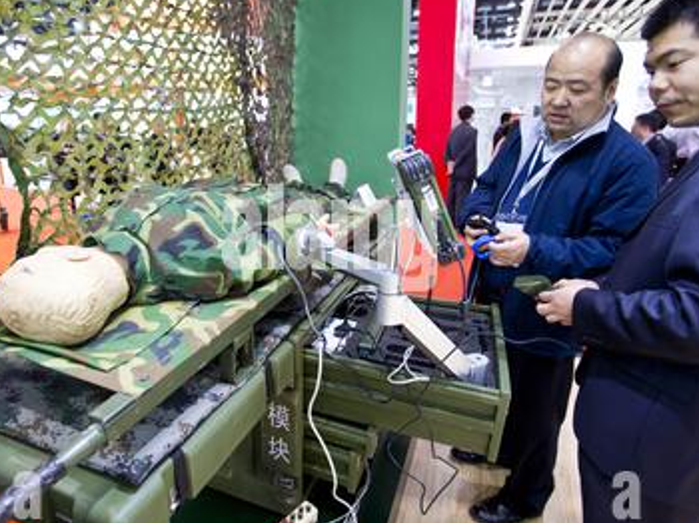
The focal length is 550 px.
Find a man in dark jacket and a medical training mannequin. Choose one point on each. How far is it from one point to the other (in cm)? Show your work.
Man in dark jacket: at (554, 238), depth ≈ 164.1 cm
Medical training mannequin: at (160, 254), depth ≈ 147.3 cm
Difference in the image plane ≈ 113.2 cm
Depth difference = 164.1 − 147.3 = 16.8 cm
Distance = √(difference in the image plane² + depth difference²) = √(113.2² + 16.8²) = 114.4 cm
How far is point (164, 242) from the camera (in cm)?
148.4
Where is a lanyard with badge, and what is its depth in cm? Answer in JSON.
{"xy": [524, 192], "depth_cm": 180.2}
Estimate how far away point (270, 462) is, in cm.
176.4
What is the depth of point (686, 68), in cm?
117.3
